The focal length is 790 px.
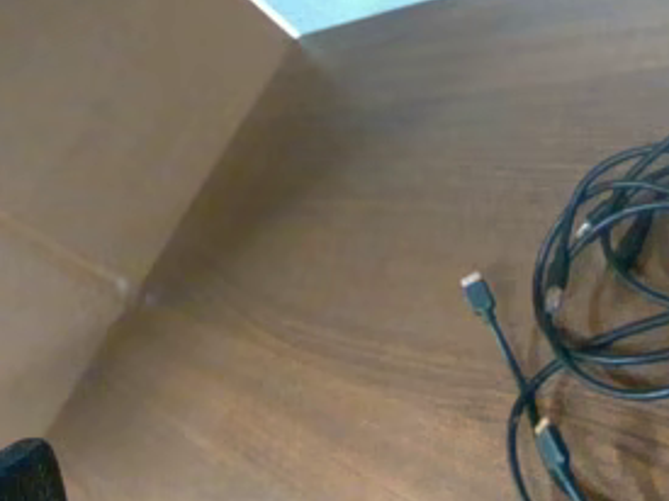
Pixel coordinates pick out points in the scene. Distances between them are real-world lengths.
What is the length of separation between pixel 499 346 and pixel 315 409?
0.188 metres

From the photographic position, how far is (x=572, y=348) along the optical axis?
0.455 metres

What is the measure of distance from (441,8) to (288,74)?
0.300 m

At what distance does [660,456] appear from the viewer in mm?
380

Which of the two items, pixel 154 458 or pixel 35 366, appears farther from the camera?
pixel 35 366

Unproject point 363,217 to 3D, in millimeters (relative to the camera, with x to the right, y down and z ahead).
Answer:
(29, -30, 725)

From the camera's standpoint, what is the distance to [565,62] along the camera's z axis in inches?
24.31

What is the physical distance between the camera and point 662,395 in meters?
0.391

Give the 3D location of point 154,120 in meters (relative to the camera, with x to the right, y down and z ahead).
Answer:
(-0.226, -0.168, 1.051)

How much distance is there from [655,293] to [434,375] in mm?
173

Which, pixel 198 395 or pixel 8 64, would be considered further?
pixel 8 64

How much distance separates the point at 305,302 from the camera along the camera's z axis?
72.3cm

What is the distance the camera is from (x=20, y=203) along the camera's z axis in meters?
0.981

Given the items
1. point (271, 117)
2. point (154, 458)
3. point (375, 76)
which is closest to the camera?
point (154, 458)

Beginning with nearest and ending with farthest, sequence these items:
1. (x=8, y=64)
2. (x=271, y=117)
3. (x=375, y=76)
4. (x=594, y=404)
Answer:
(x=594, y=404)
(x=375, y=76)
(x=8, y=64)
(x=271, y=117)

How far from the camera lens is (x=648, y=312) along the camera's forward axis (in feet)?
1.415

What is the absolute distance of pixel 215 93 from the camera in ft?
3.581

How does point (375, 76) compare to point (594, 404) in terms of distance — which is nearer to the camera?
point (594, 404)

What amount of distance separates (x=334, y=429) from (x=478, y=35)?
39.8 centimetres

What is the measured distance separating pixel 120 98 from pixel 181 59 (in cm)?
9.7

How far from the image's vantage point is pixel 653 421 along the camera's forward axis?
0.394 meters

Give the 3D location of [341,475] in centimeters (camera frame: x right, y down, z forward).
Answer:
(0.7, 15.6, 56.1)

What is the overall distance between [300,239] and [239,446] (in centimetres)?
21.2
